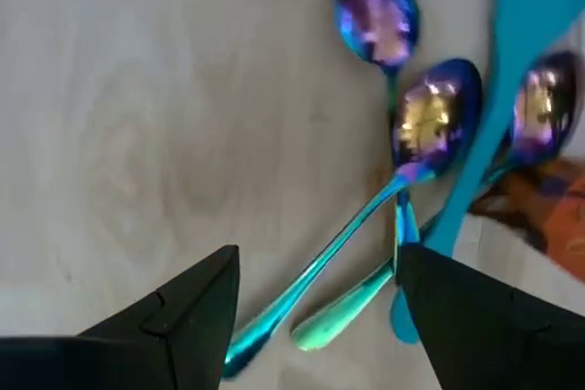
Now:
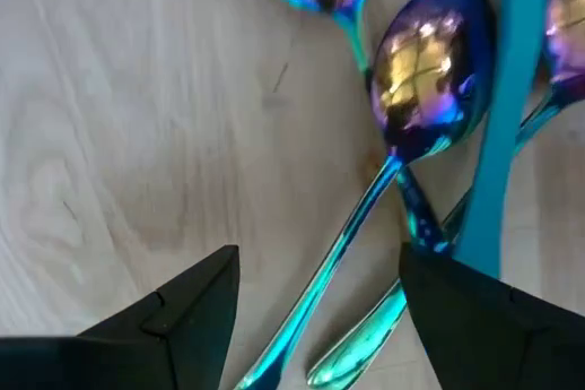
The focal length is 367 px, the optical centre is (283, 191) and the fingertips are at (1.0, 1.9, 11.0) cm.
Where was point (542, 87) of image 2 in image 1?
[506, 150]
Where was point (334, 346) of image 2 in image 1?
[313, 316]
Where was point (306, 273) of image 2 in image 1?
[305, 259]
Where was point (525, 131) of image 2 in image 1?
[487, 178]
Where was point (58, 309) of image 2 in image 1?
[105, 252]
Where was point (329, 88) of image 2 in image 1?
[358, 115]
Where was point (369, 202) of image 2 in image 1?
[372, 208]
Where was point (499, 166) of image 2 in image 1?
[465, 198]
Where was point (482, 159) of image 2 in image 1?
[454, 191]
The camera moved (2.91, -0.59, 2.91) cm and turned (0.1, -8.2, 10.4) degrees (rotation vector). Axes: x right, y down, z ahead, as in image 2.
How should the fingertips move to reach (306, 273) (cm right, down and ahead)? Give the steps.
Same point in image 1: (305, 259)
Lens distortion: small
With the camera's turn undone = (305, 259) rotated by (-0.1, 8.2, -10.4) degrees = (371, 251)
Shift in x = 371 - 306 = 65 px
Pixels from centre = 371 - 283 = 88 px
Depth = (focal length * move right - pixels from centre * move ahead) / shift = (367 * 2.91 - 88 * 2.91) / 65 = (1067.97 - 256.08) / 65 = 811.89 / 65 = 12.5 cm
Right of the camera = (x - centre x) * depth / focal length = (306 - 283) * 12.5 / 367 = 0.8 cm
Down from the camera = (y - centre y) * depth / focal length = (273 - 191) * 12.5 / 367 = 2.8 cm
Offset = (right, down, depth) - fingertips = (0.8, 2.8, 12.5) - (1.0, 1.9, 11.0) = (-0.2, 0.9, 1.5) cm
Between the fingers? maybe
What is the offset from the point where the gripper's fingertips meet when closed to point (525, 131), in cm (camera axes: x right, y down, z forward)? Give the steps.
Same point in image 1: (487, 178)
Lens distortion: small
With the camera's turn undone = (487, 178) rotated by (-0.1, 8.2, -10.4) degrees = (555, 132)
Shift in x = 555 - 525 = 30 px
Pixels from centre = 555 - 283 = 272 px
Depth = (focal length * move right - pixels from centre * move ahead) / shift = (367 * 2.91 - 272 * 2.91) / 30 = (1067.97 - 791.52) / 30 = 276.45 / 30 = 9.2 cm
Right of the camera = (x - centre x) * depth / focal length = (525 - 283) * 9.2 / 367 = 6.1 cm
Down from the camera = (y - centre y) * depth / focal length = (131 - 191) * 9.2 / 367 = -1.5 cm
Offset = (right, down, depth) - fingertips = (6.1, -1.5, 9.2) - (1.0, 1.9, 11.0) = (5.1, -3.4, -1.8) cm
Between the fingers? no
